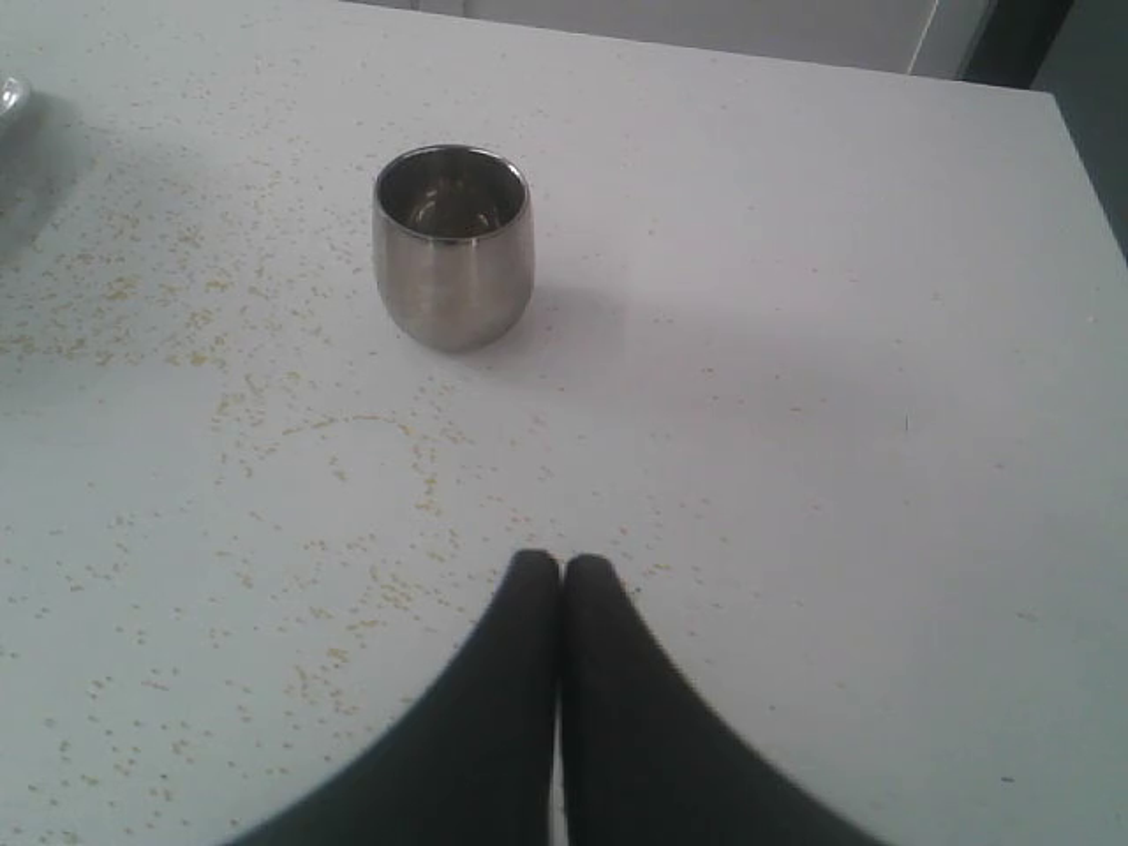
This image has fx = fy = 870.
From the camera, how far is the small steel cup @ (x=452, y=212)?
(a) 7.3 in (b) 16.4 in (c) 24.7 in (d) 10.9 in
(b) 16.4 in
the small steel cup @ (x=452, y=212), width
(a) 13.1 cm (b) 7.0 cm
(b) 7.0 cm
